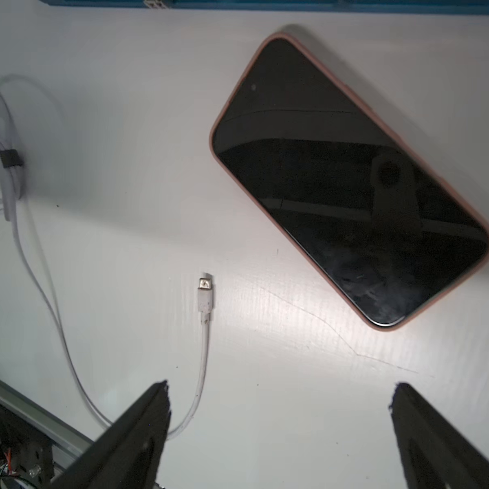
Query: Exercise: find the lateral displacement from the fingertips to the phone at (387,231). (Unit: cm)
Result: Maybe 5 cm to the right.
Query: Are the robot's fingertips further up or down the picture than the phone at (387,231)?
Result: The robot's fingertips are further down in the picture.
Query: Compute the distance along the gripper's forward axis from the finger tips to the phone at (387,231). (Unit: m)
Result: Approximately 0.07 m.
